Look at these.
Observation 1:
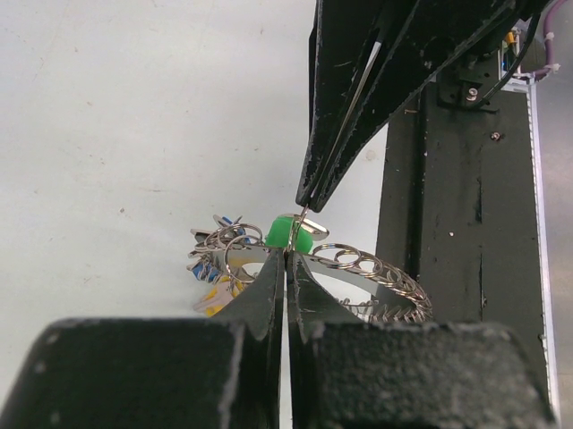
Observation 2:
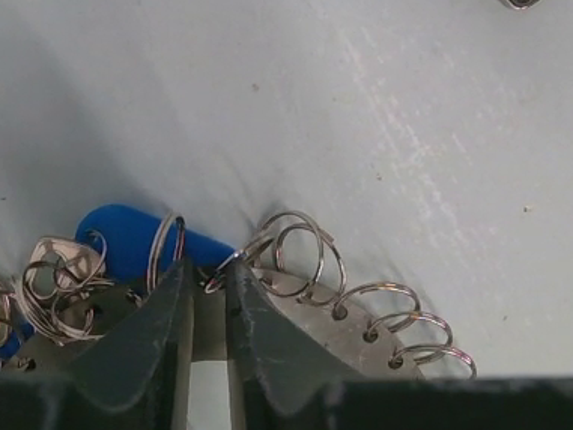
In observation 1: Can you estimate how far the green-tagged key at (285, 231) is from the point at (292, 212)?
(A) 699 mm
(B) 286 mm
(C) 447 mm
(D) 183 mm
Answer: D
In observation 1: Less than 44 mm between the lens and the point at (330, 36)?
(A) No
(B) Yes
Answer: A
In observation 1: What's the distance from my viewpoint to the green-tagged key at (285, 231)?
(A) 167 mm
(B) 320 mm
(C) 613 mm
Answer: A
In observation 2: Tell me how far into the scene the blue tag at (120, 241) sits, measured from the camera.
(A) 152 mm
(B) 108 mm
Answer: A
